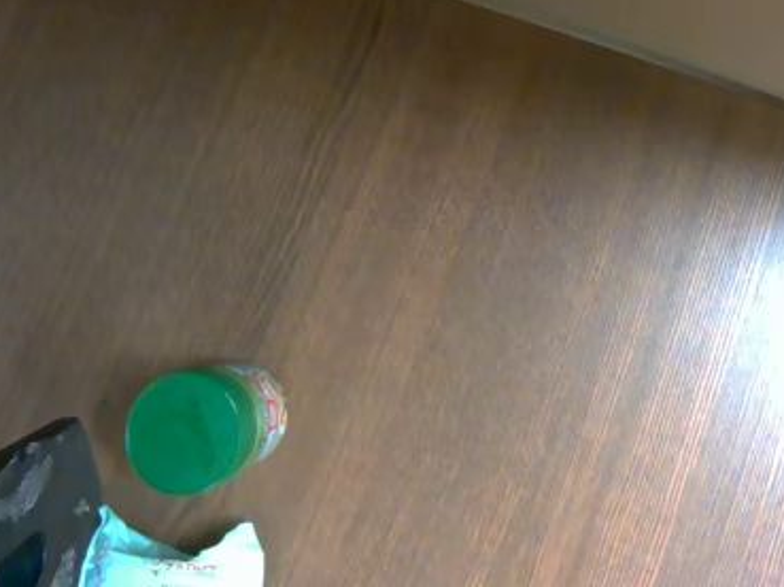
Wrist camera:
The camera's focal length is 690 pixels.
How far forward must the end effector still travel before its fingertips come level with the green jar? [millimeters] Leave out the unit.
219
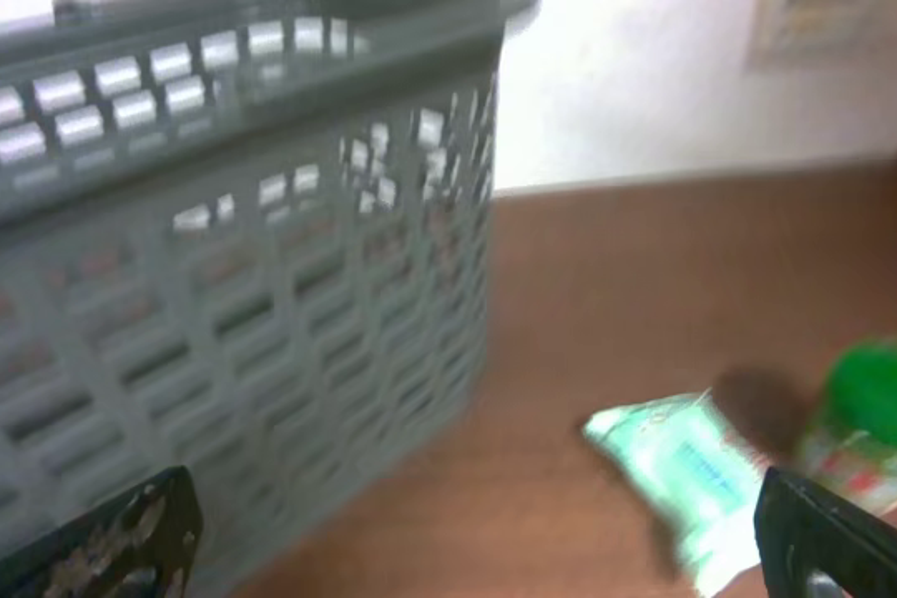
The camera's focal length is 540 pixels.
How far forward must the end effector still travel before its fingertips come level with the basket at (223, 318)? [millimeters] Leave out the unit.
120
